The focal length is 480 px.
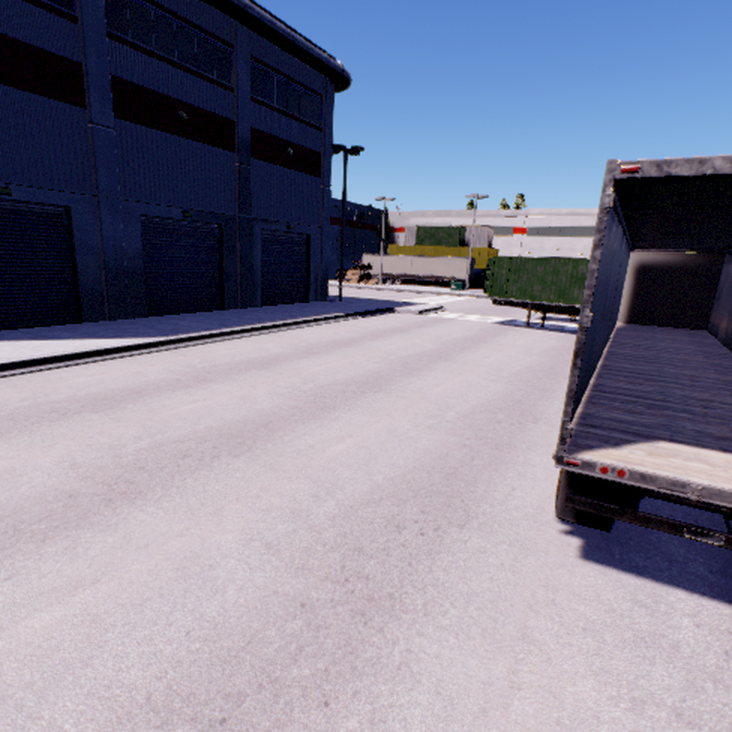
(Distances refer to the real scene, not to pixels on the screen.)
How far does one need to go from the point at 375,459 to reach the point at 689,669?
4.73 m

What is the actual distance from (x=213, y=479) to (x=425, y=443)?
3.82 metres

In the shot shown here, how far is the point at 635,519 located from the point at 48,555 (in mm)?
6046

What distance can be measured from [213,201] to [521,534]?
23161 millimetres

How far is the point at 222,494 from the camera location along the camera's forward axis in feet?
20.9

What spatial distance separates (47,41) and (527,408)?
19.9m

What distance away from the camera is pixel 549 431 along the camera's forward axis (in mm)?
9784

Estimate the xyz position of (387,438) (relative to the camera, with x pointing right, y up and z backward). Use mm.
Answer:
(384, -1366, -8827)

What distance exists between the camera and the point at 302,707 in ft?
10.9

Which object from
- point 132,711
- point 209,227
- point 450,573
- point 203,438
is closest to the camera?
point 132,711

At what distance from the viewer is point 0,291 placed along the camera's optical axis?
651 inches

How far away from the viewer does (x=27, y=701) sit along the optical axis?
3.18 m

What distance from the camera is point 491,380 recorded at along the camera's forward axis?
13.9 m

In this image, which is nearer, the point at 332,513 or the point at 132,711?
the point at 132,711

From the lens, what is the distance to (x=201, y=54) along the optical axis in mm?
22751

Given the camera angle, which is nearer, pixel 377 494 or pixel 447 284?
pixel 377 494

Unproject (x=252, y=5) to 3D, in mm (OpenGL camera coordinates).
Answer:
(-5352, 16725, -23322)

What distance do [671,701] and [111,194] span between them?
22148 millimetres

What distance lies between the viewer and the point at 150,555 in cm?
493

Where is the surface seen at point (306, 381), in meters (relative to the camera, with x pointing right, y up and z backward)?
(-1.59, -0.45, -12.63)

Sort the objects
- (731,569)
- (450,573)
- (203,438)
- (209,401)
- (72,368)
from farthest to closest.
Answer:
1. (72,368)
2. (209,401)
3. (203,438)
4. (731,569)
5. (450,573)

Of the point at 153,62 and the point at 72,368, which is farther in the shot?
the point at 153,62

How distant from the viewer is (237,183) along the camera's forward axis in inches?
1001
